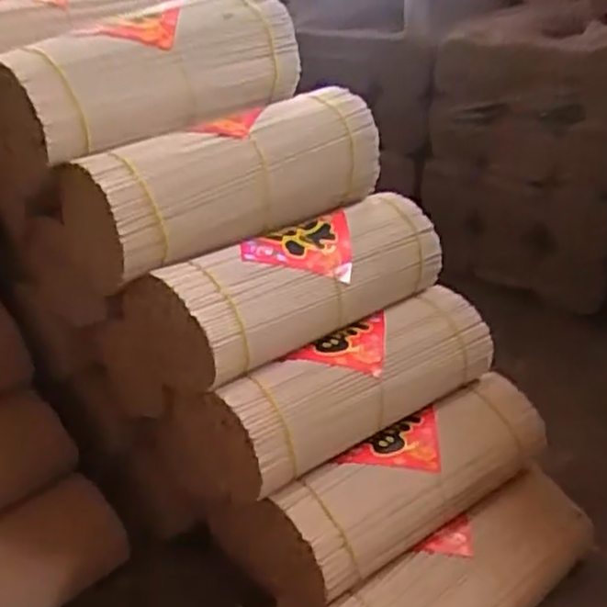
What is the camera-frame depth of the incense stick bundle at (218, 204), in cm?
74.6
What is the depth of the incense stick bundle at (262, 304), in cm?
76.6
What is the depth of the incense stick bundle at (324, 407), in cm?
78.3
